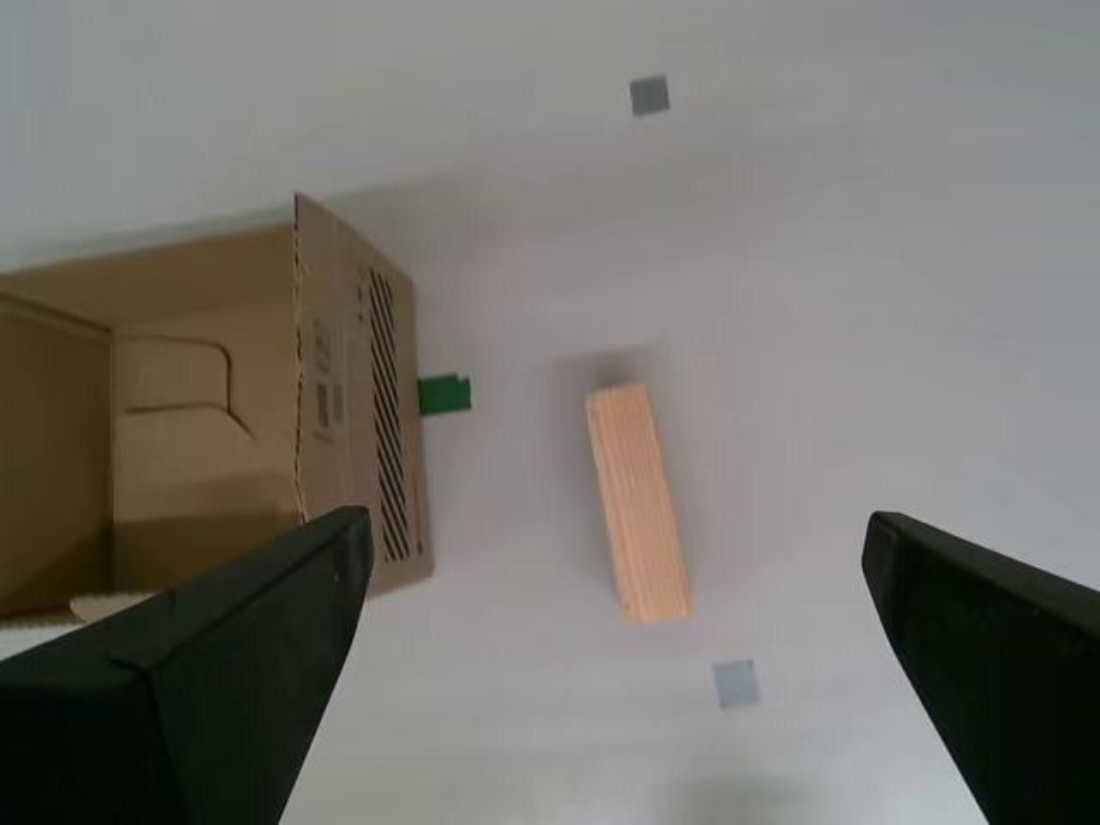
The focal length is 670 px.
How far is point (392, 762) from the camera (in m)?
0.424
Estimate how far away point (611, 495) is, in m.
0.359
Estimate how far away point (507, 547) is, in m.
0.428
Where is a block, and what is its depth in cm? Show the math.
Location: (647, 559)
Endpoints: (614, 389), (659, 620)
Size in the image = √((659 - 614)² + (620 - 389)²) = 235 px
Real size ≈ 12.4 cm
Depth = focal length · real size / size in the image = 670 · 12.4 / 235 = 35.4 cm
